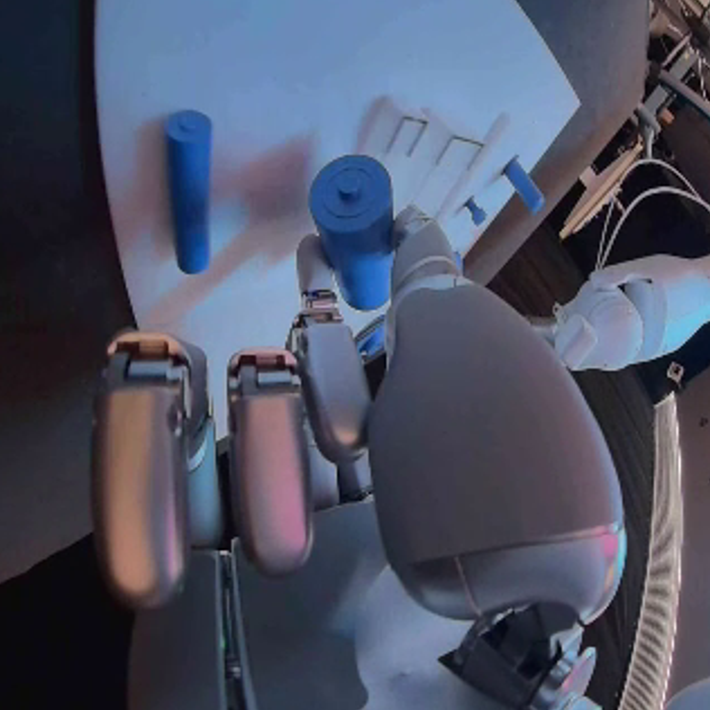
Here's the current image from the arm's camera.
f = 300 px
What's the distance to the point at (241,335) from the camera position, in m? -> 0.200
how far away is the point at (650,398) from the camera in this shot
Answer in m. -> 1.848
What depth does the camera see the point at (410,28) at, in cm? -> 9.1
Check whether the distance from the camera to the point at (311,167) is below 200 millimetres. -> Yes
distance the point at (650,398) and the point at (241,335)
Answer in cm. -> 314.1
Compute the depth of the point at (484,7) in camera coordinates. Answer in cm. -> 9.4
